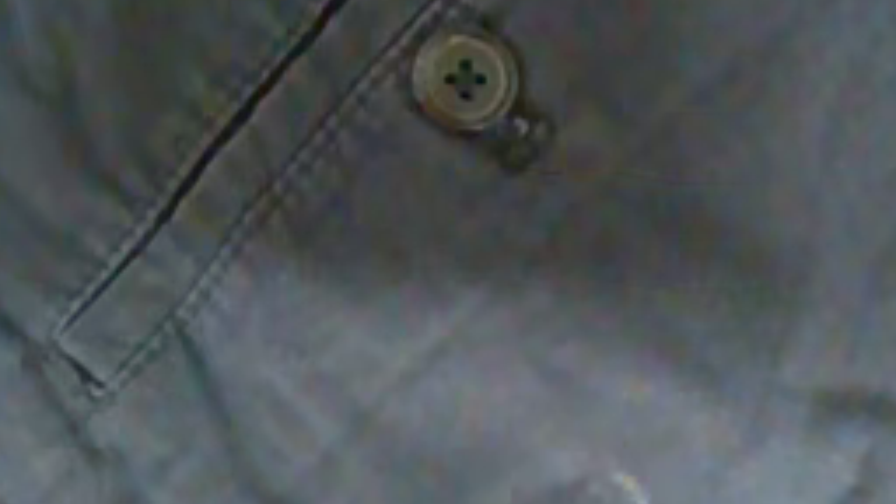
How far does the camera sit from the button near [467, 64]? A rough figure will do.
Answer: 6 in
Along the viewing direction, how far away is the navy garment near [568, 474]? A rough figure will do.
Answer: 7 in
